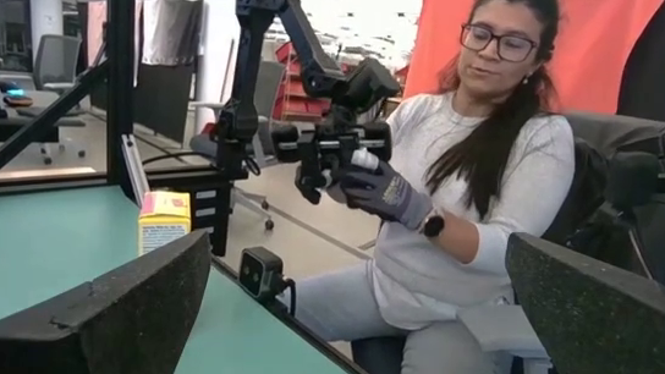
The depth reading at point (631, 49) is 135.2 cm.
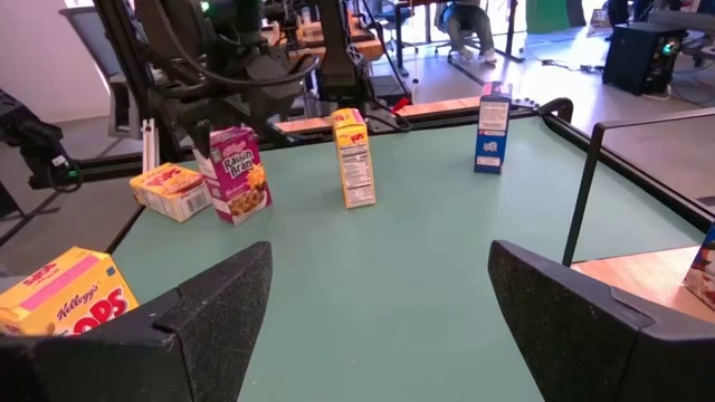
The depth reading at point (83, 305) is 28.5 cm.
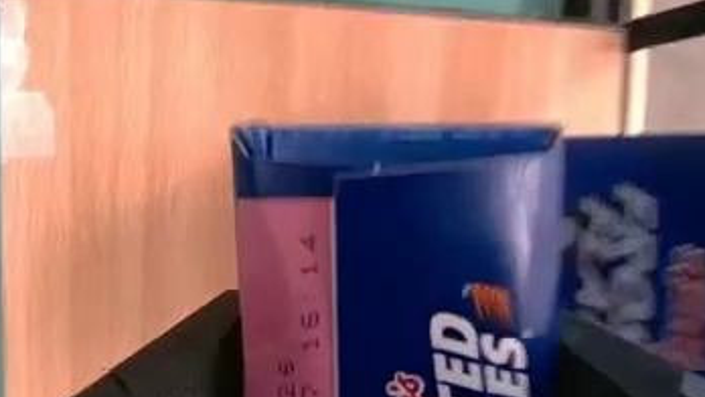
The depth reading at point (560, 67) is 22.9 cm.
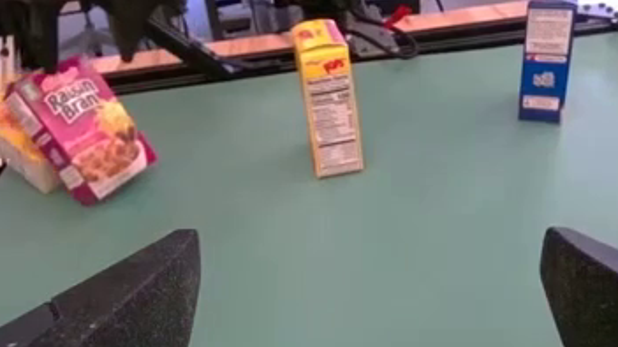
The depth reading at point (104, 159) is 50.7 cm.
